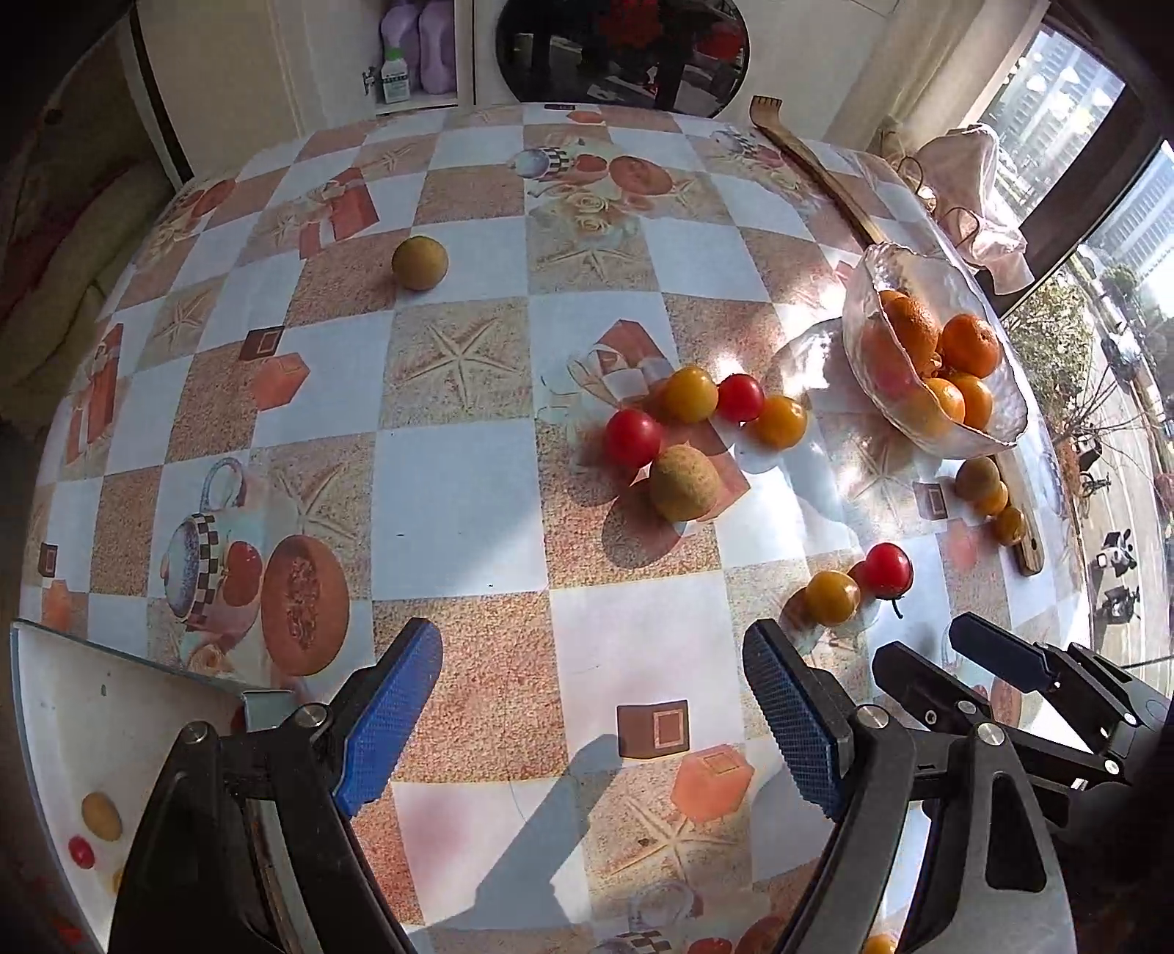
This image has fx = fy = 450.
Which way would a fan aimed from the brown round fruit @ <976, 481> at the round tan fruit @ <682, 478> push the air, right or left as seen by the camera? left
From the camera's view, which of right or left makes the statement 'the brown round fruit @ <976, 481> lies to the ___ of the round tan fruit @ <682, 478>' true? right
